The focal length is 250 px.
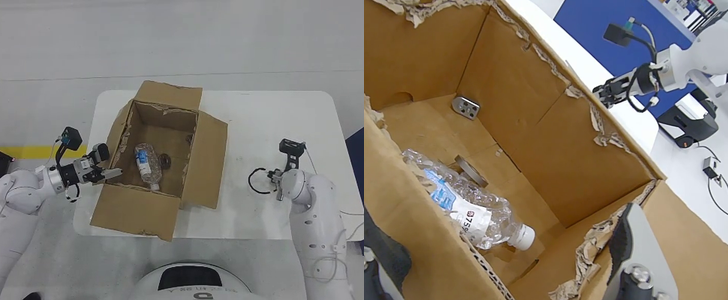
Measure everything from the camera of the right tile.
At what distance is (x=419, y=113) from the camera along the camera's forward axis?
13.72 inches

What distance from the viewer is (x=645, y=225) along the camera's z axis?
110 millimetres

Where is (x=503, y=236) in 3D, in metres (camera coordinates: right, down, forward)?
(-0.046, 0.096, 0.262)

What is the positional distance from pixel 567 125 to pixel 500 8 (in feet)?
0.560

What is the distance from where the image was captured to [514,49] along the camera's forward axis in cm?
34.1

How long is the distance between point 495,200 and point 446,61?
211 mm

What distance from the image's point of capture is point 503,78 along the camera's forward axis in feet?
1.189

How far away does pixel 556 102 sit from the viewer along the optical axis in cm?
33.0

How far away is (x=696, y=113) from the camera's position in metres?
2.502

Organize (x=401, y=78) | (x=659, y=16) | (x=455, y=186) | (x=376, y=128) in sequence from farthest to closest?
(x=659, y=16)
(x=401, y=78)
(x=455, y=186)
(x=376, y=128)

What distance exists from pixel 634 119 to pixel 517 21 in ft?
1.736

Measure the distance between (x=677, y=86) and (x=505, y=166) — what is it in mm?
363

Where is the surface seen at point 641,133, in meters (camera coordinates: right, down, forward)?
(0.259, -0.041, 0.742)

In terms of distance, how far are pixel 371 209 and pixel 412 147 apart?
0.692 ft

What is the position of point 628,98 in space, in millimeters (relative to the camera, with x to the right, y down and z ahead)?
(167, -103, 566)

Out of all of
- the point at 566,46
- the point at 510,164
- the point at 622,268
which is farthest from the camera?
the point at 566,46

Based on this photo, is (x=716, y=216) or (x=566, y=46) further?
(x=716, y=216)

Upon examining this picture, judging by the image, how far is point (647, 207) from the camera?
241mm

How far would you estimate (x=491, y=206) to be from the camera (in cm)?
27.4

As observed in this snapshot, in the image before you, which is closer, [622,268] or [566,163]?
[622,268]

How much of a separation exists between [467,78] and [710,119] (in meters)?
2.768

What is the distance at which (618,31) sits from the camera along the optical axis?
0.534 meters

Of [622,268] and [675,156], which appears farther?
[675,156]
